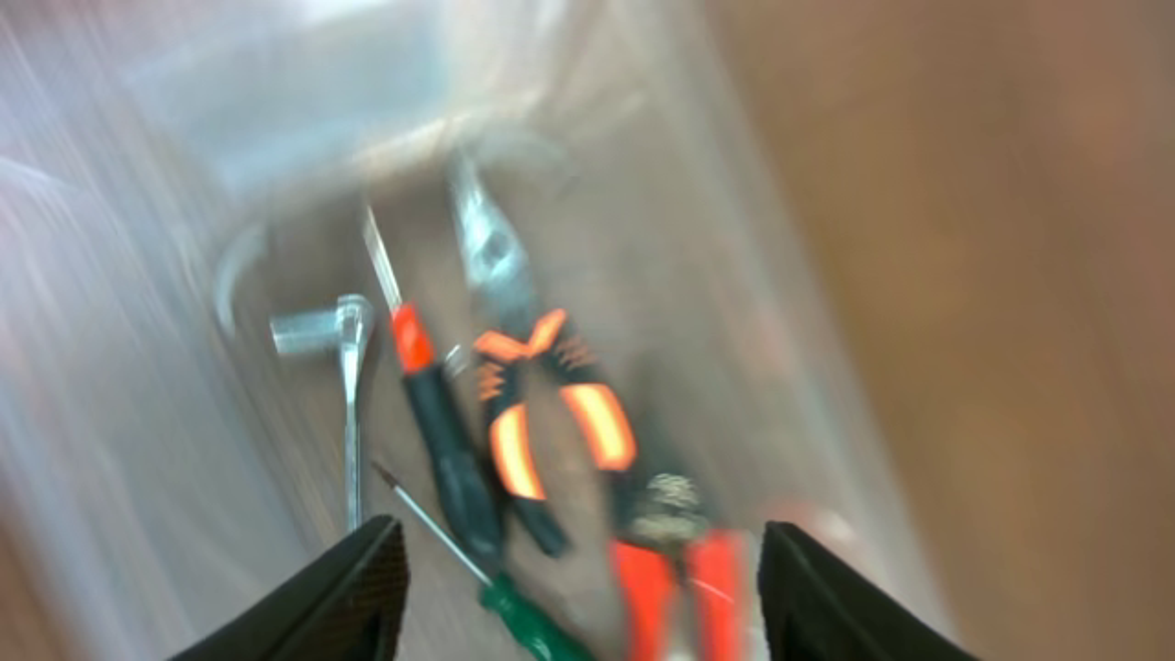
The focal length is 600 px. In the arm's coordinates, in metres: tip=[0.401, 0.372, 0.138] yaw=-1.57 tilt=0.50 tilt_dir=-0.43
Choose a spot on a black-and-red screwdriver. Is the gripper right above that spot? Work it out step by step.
Black-and-red screwdriver: at (459, 476)
Going straight down, the gripper lands at: (502, 425)
Offset right in the picture ≈ -0.016 m
Offset up in the picture ≈ -0.018 m
Picture right, in the arm's axes = (cos(yaw), sin(yaw)) = (cos(-1.57), sin(-1.57)) = (0.001, -1.000)
Picture up, in the arm's axes = (-sin(yaw), cos(yaw)) = (1.000, 0.001)
Move = offset right × picture right + offset up × picture up = -0.016 × (0.001, -1.000) + (-0.018) × (1.000, 0.001) = (-0.018, 0.016) m
Target = tip + move = (0.401, 0.372) + (-0.018, 0.016) = (0.383, 0.388) m
Length of the move = √((-0.018)² + 0.016²) = 0.024 m
Lined up (within 0.02 m)? 0.024 ≥ 0.02, so no
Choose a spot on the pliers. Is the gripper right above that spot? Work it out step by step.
Pliers: at (671, 548)
Going straight down, the gripper lands at: (502, 425)
Offset right in the picture ≈ 0.071 m
Offset up in the picture ≈ -0.054 m
Picture right, in the arm's axes = (cos(yaw), sin(yaw)) = (cos(-1.57), sin(-1.57)) = (0.001, -1.000)
Picture up, in the arm's axes = (-sin(yaw), cos(yaw)) = (1.000, 0.001)
Move = offset right × picture right + offset up × picture up = 0.071 × (0.001, -1.000) + (-0.054) × (1.000, 0.001) = (-0.054, -0.071) m
Target = tip + move = (0.401, 0.372) + (-0.054, -0.071) = (0.347, 0.301) m
Length of the move = √((-0.054)² + (-0.071)²) = 0.089 m
Lined up (within 0.02 m)? 0.089 ≥ 0.02, so no
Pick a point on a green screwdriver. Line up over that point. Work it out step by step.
Green screwdriver: at (537, 632)
Going straight down, the gripper lands at: (502, 425)
Offset right in the picture ≈ 0.014 m
Offset up in the picture ≈ -0.081 m
Picture right, in the arm's axes = (cos(yaw), sin(yaw)) = (cos(-1.57), sin(-1.57)) = (0.001, -1.000)
Picture up, in the arm's axes = (-sin(yaw), cos(yaw)) = (1.000, 0.001)
Move = offset right × picture right + offset up × picture up = 0.014 × (0.001, -1.000) + (-0.081) × (1.000, 0.001) = (-0.081, -0.014) m
Target = tip + move = (0.401, 0.372) + (-0.081, -0.014) = (0.320, 0.358) m
Length of the move = √((-0.081)² + (-0.014)²) = 0.082 m
Lined up before moving (within 0.02 m)? 0.082 ≥ 0.02, so no
